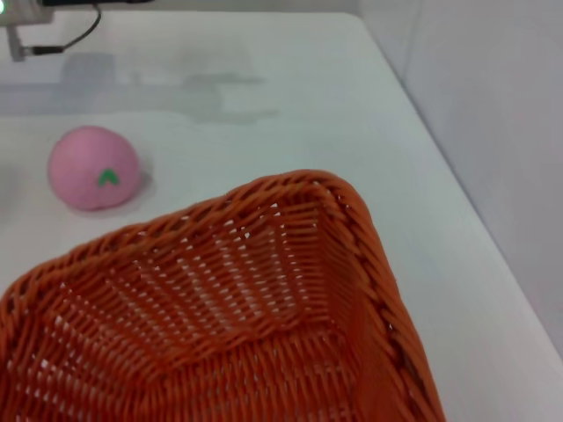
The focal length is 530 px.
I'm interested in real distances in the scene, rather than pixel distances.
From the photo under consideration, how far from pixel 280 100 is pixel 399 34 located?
148mm

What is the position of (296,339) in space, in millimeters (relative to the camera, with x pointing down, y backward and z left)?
(86, -360, -6)

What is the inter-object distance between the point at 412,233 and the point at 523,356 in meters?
0.118

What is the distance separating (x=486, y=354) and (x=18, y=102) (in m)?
0.468

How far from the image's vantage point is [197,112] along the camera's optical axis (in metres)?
0.522

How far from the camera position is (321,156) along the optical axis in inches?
18.97

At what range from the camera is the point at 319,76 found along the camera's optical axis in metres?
0.582

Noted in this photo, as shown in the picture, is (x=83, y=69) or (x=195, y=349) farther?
(x=83, y=69)

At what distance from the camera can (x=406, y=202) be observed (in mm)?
443

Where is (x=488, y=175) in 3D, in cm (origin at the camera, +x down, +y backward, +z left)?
(-2.9, -41.5, -15.5)

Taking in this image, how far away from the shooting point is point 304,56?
24.17 inches

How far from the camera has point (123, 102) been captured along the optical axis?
52.8cm

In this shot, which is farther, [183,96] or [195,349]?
[183,96]

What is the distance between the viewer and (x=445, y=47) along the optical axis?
0.472 meters

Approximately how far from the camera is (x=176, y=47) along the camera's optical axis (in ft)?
2.007

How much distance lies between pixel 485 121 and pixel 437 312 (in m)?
0.153

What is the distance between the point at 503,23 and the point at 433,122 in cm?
12.9

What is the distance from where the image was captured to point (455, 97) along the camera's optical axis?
0.457 meters

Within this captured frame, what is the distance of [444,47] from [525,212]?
0.181 metres

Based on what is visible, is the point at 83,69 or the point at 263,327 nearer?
the point at 263,327

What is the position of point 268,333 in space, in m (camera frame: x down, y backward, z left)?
(0.082, -0.360, 0.013)
